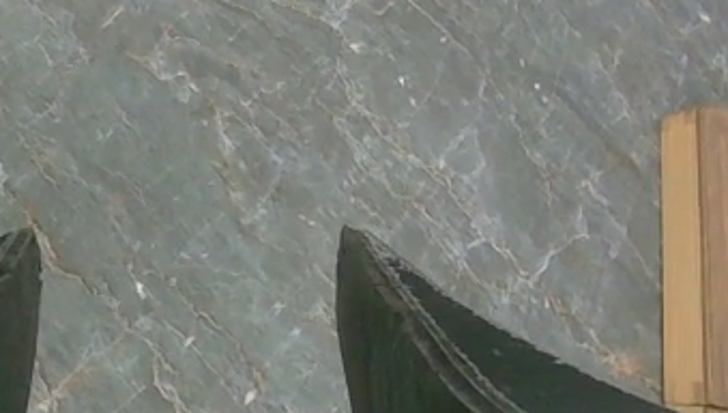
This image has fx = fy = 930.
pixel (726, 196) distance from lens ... 47.9 centimeters
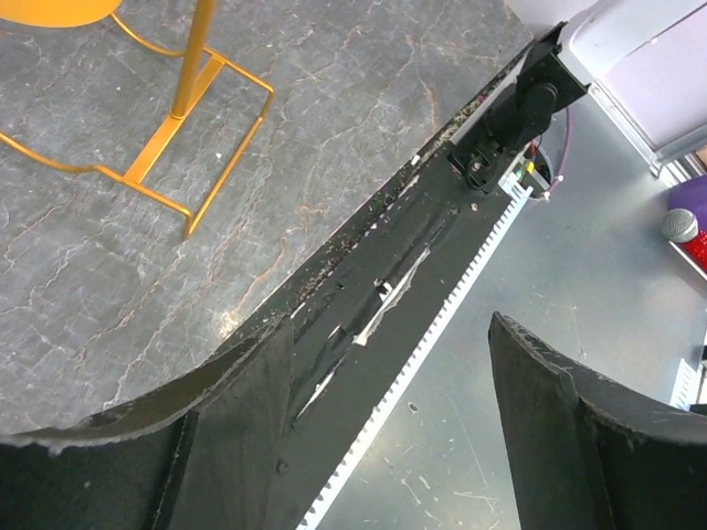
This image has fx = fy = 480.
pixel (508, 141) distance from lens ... 58.0 centimeters
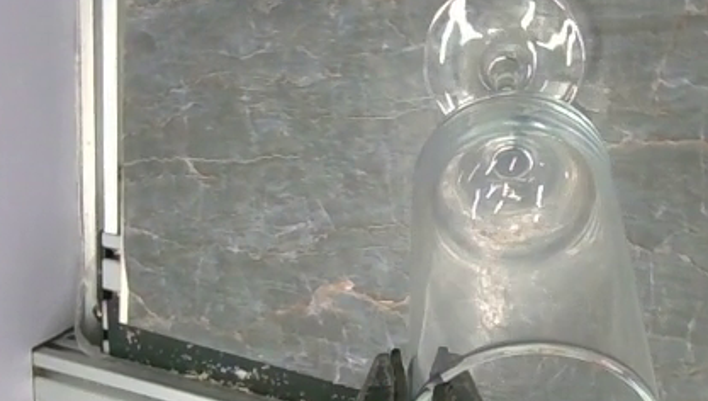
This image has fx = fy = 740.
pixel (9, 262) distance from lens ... 48.7 centimeters
